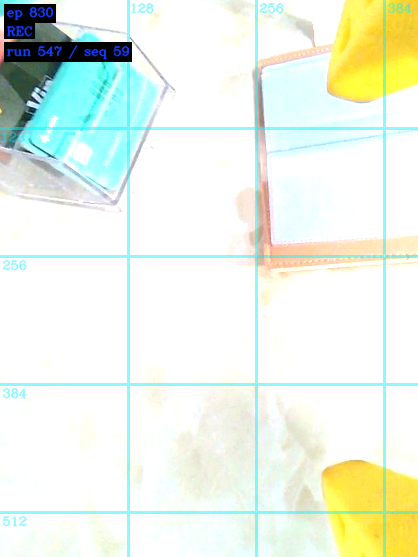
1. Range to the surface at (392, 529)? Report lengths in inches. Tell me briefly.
Roughly 2.7in from the viewpoint.
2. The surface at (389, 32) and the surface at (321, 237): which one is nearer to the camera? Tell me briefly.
Going with the surface at (389, 32).
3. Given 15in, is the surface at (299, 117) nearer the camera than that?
yes
